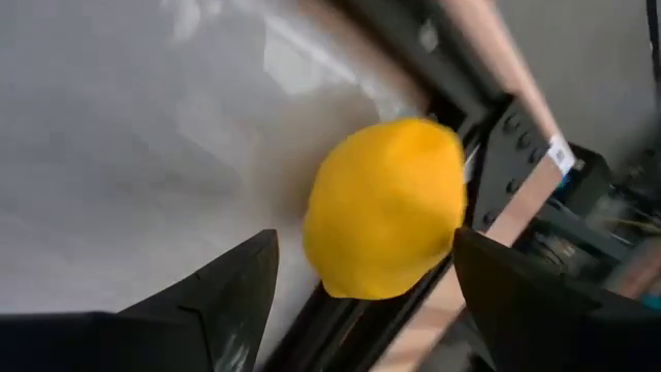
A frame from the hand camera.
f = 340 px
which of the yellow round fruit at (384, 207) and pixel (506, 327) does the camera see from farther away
The yellow round fruit at (384, 207) is the more distant one.
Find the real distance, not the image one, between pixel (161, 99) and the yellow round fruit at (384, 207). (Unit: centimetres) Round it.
Approximately 7 cm.
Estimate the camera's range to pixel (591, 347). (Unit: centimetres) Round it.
6 cm or so.
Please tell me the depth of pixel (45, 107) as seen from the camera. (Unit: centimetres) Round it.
About 8 cm.
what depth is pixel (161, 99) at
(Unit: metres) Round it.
Depth: 0.10 m.
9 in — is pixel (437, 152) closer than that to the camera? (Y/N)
Y
